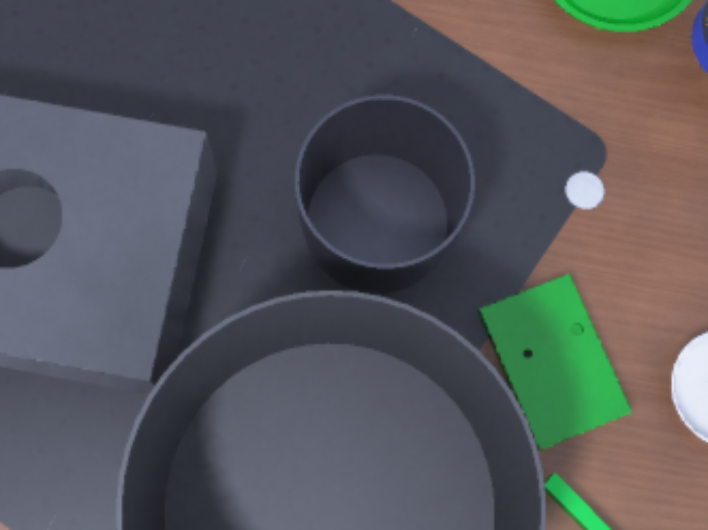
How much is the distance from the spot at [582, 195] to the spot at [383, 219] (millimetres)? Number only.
117
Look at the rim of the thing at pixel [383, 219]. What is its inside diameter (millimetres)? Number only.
88
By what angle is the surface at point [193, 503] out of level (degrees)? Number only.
0
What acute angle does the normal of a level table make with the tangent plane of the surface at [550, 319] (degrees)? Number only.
90
